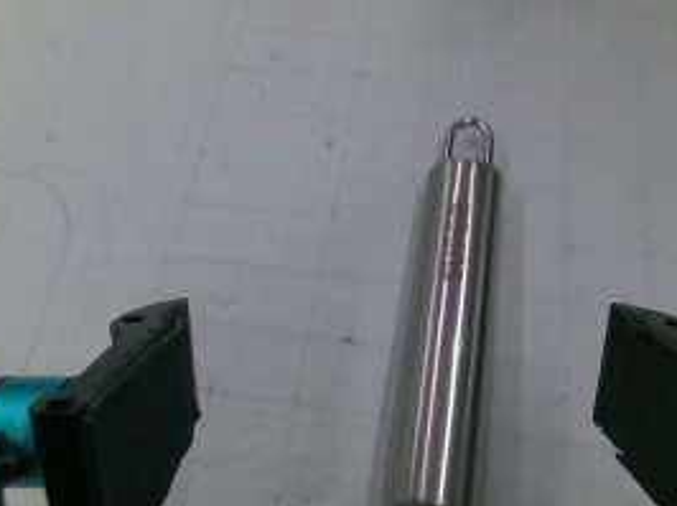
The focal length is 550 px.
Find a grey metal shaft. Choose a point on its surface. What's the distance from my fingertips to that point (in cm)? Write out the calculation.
Where the fingertips would meet: pixel (388, 341), depth ≈ 11.4 cm
Grey metal shaft: pixel (433, 448), depth ≈ 12.8 cm
Ahead = object depth - fingertip depth = 12.8 - 11.4 = 1.4 cm
Right of the fingertips ≈ 1.2 cm
Down from the fingertips ≈ 2.6 cm
Distance = √(ahead² + right² + down²) = √(1.4² + 1.2² + 2.6²) = 3.2 cm
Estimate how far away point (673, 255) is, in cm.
16.2
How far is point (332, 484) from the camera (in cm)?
14.2
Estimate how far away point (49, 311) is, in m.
0.165
